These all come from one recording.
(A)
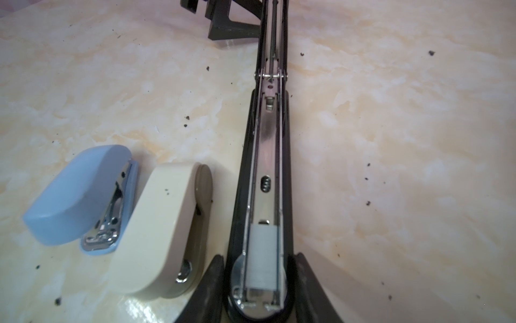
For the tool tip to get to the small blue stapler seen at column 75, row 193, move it 0.089m left, 0.034m up and 0.013m forward.
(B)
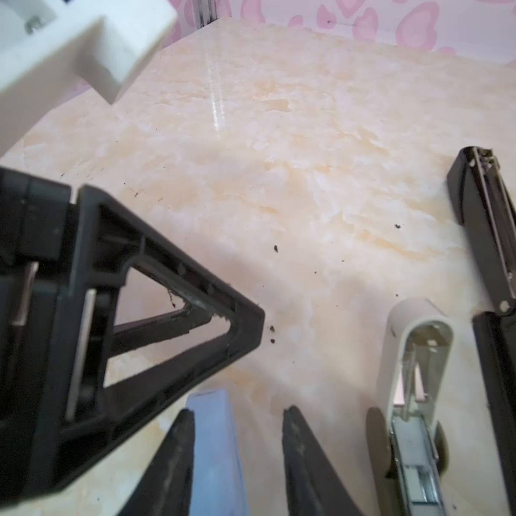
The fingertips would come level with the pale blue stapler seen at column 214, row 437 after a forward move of 0.021m.
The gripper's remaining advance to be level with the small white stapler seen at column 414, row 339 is 0.034m.
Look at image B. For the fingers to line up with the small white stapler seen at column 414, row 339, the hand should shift 0.078m right.
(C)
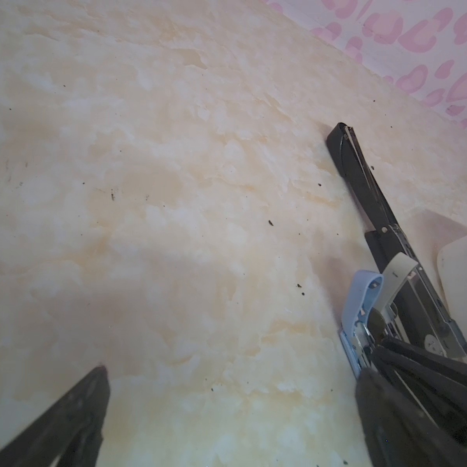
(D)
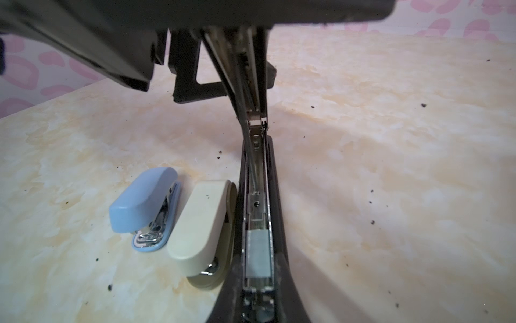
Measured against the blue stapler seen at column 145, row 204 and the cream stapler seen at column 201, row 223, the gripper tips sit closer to the cream stapler.
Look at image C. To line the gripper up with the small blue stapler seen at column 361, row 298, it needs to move 0.111m right.
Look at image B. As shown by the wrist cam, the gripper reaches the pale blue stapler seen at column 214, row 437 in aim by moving down.
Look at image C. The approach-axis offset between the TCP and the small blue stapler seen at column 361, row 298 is 0.108m.
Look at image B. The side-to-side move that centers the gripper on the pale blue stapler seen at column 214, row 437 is 0.008m left.
